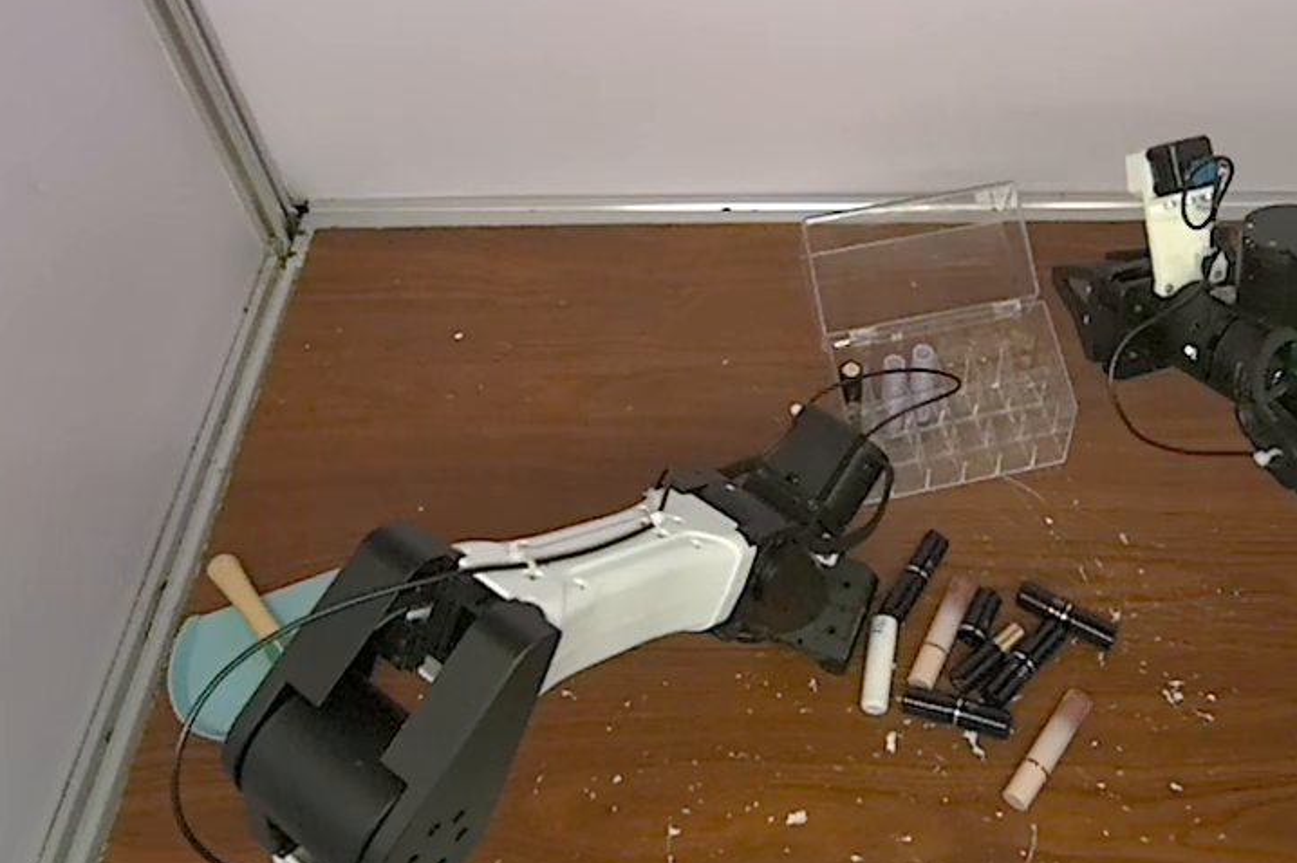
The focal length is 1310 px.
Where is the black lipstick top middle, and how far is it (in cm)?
(931, 551), 98.7 cm
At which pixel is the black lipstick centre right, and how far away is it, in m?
(1001, 688), 0.917 m
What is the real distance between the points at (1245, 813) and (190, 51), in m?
1.012
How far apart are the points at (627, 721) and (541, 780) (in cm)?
6.9
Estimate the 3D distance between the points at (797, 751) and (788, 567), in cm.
25.1
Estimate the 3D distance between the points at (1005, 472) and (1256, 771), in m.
0.283
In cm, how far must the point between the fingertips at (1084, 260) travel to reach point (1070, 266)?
3.6
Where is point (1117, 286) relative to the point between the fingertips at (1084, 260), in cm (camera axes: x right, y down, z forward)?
-0.1, 2.1, -10.3
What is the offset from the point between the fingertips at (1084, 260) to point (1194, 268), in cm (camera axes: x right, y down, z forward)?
4.8, 0.9, -9.7
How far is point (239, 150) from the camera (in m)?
1.183
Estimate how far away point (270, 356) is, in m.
1.155
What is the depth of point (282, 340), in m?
1.158
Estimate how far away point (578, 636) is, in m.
0.562
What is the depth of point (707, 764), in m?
0.903
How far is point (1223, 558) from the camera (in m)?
1.007
